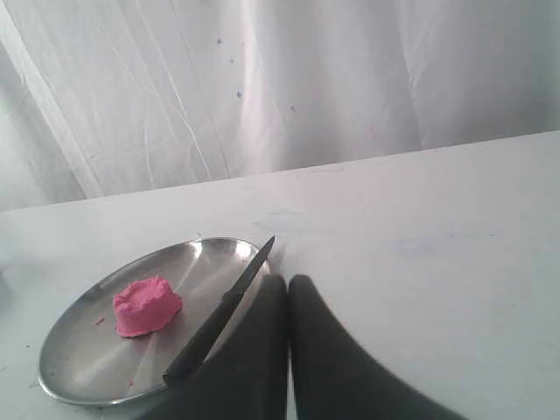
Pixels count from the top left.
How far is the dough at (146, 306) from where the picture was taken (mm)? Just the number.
460
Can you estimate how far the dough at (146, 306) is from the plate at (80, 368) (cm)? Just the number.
8
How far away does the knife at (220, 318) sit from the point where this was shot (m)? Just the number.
0.42
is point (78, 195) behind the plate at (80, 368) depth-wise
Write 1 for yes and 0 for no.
1
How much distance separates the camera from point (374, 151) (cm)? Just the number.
78
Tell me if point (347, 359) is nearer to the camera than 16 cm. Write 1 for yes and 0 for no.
1
